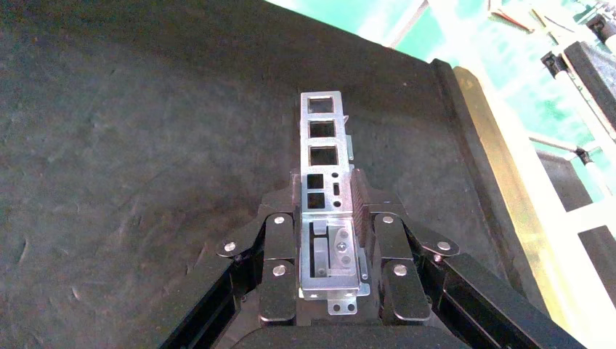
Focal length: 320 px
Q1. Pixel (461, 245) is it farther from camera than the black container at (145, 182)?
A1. yep

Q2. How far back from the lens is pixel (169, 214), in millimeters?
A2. ~153 millimeters

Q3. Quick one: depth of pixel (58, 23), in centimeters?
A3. ~17 centimeters

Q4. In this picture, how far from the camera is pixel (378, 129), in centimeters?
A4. ~26 centimeters

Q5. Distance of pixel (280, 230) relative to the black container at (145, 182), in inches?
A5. ~3 inches

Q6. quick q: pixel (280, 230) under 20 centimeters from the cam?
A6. yep

